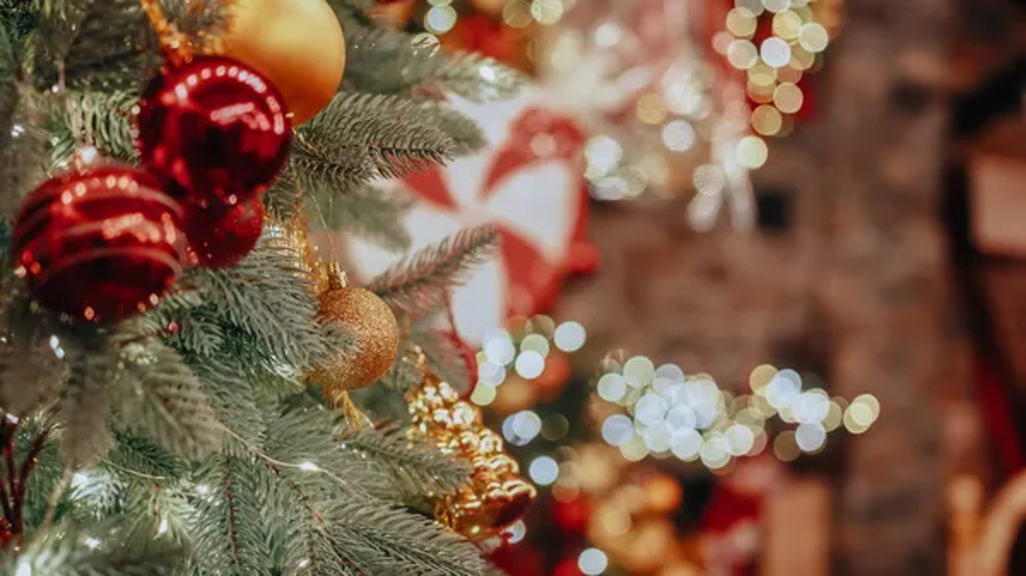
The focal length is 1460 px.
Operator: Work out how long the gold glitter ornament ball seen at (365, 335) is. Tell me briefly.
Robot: Around 68 mm long.
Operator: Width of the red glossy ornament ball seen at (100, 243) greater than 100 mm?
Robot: no
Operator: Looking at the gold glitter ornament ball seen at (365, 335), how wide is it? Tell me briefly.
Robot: 44 mm
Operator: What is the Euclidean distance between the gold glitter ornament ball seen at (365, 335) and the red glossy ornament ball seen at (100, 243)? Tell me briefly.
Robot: Roughly 199 mm.
